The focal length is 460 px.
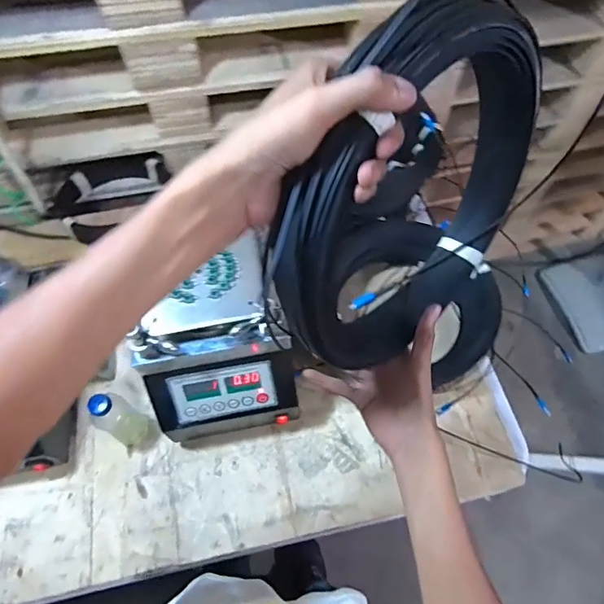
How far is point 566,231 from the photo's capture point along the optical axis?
1868mm

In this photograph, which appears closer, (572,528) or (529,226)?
(572,528)

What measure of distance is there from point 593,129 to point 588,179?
246 millimetres

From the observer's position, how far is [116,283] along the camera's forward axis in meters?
0.28

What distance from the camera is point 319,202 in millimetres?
281

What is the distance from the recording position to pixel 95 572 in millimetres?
714

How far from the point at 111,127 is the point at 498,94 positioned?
912 millimetres

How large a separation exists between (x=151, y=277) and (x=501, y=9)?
11.92 inches

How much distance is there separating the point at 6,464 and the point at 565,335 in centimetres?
183.5

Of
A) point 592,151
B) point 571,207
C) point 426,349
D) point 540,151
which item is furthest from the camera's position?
point 571,207

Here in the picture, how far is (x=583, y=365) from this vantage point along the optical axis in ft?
5.48

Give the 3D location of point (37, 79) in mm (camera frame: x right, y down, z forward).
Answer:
(-553, -464, 950)

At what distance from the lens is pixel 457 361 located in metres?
0.83

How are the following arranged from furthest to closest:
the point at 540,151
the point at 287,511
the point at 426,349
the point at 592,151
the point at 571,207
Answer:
the point at 571,207 > the point at 592,151 > the point at 540,151 > the point at 287,511 > the point at 426,349

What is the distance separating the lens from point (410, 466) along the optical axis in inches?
17.31

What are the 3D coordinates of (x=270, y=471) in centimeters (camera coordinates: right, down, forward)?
(-5.4, 29.0, 77.9)

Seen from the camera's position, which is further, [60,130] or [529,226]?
[529,226]

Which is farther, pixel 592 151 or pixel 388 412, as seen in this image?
pixel 592 151

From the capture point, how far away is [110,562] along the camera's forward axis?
719mm

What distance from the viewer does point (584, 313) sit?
1693mm

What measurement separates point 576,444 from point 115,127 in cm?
167.3

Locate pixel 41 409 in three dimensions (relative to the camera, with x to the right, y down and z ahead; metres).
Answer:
(-0.169, 0.069, 0.296)

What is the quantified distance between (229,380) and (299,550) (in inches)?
36.79
